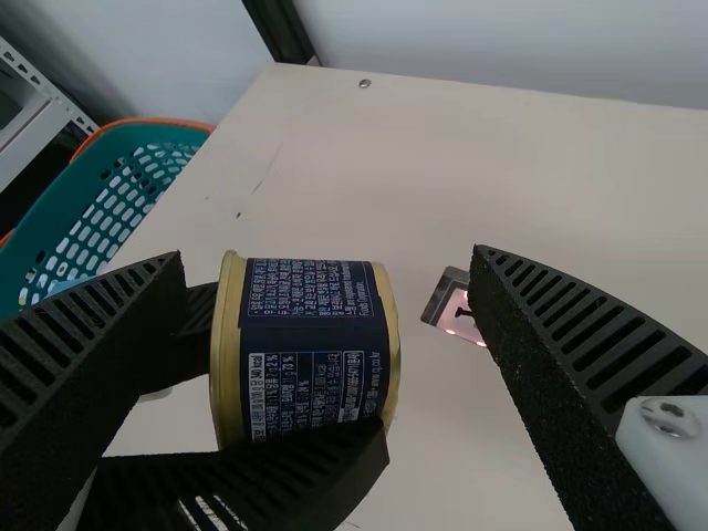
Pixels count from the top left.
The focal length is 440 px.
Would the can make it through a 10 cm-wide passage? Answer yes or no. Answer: yes
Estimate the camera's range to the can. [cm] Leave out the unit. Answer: 11.9
